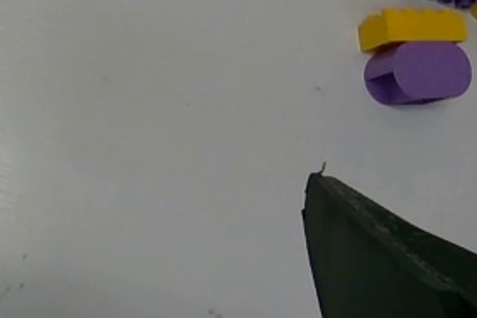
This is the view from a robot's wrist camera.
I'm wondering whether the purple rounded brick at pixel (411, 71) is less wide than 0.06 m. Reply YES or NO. YES
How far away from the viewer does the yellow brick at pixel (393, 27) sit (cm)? Depth: 43.0 cm.
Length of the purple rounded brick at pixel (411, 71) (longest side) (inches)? Estimated 2.7 in.
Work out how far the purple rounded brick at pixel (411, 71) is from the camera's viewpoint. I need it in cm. I'd say 42.7 cm.
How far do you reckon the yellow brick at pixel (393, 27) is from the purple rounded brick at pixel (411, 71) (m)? They're about 0.031 m apart.
